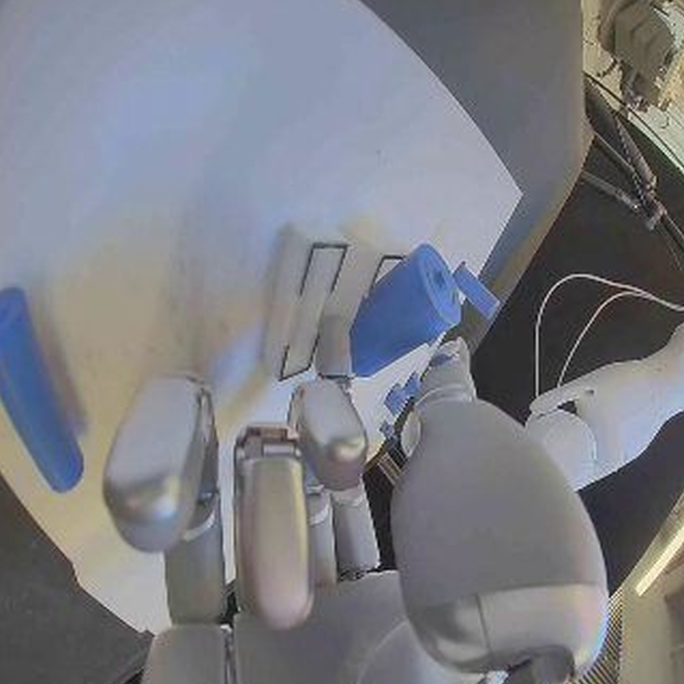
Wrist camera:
Tell me by how much the point at column 376, row 417 is farther from the camera than the point at column 292, row 286. Report lengths in cm. Use a full sentence. The camera's distance to the point at column 376, row 417 is greater than its distance to the point at column 292, row 286 by 19.4 cm.
Is the point at column 569, row 157 less than 20 cm out from the lens? Answer yes or no. no
depth from camera for the point at column 464, row 110
Report lengths in cm. Use a full sentence. The range from the camera to the point at column 464, row 110 is 12.8 cm.
Compare the depth of the point at column 444, row 230 and the point at column 339, row 159. Which is farther? Use a full sentence. Comparing the point at column 339, row 159 and the point at column 444, row 230, the more distant object is the point at column 444, row 230.
What is the distance between the camera and the point at column 597, row 185? Report lengths in cm. Use a full sentence. The z-distance from the camera to the point at column 597, row 185 is 46.8 cm.
Measure the straight-line distance from the point at column 376, row 417 to the point at column 597, row 185. Report lengths in cm. Use a full sentence. The point at column 597, row 185 lies at a distance from the point at column 376, row 417 of about 66.7 cm.
